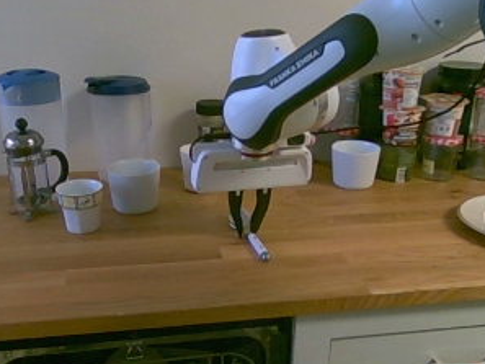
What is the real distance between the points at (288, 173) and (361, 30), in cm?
36.9
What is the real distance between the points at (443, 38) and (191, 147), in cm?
42.9
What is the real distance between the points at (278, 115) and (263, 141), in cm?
4.8
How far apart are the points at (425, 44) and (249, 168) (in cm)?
38.5
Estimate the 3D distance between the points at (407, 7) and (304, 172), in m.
0.399
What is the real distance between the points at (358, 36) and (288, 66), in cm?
9.9
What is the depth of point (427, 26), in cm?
70.9
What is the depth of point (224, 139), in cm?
103.1
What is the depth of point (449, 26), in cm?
70.0
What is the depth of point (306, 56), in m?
0.780
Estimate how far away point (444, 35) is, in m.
0.711
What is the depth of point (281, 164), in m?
1.065
